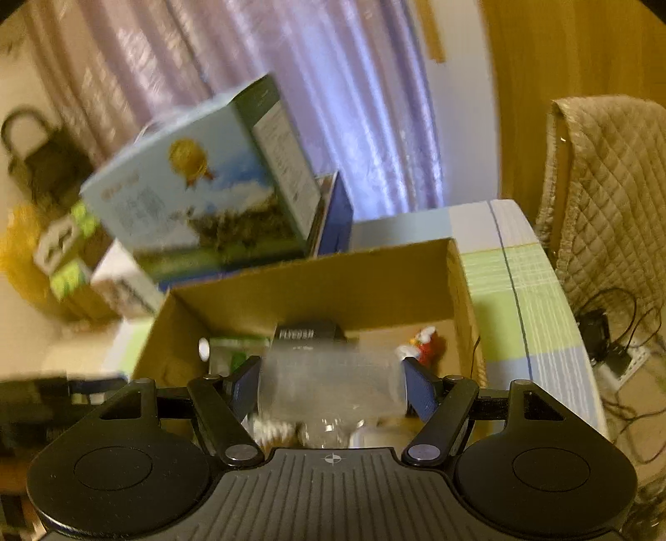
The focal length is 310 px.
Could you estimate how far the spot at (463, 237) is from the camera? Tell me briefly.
It's roughly 17.2 in from the lens.
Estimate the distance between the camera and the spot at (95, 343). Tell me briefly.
Somewhere near 40.8 in.
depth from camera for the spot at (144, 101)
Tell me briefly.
Around 42.7 in.
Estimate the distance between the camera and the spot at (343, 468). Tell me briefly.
The spot at (343, 468) sits about 2.1 in away.
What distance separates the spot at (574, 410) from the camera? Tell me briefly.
It's 9.1 in away.
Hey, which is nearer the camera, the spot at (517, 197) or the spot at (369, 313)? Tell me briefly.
The spot at (369, 313) is closer to the camera.
